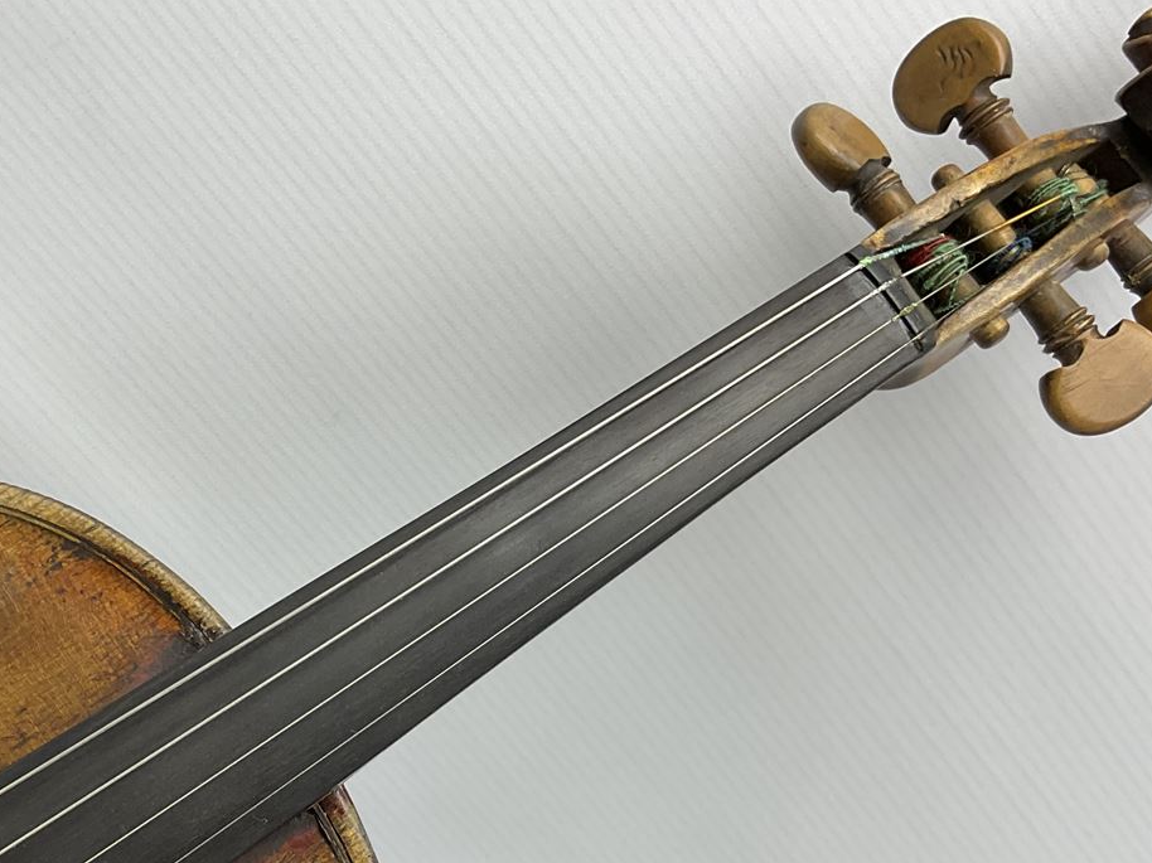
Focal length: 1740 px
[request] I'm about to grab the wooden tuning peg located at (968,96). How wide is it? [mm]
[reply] 22 millimeters.
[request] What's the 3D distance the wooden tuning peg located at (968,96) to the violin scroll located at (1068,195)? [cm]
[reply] 2.5 centimeters.
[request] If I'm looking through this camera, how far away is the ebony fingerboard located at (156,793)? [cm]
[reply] 27.9 centimeters.
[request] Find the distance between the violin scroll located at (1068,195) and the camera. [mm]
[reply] 308 millimeters.
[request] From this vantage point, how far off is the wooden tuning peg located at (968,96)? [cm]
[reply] 31.0 centimeters.
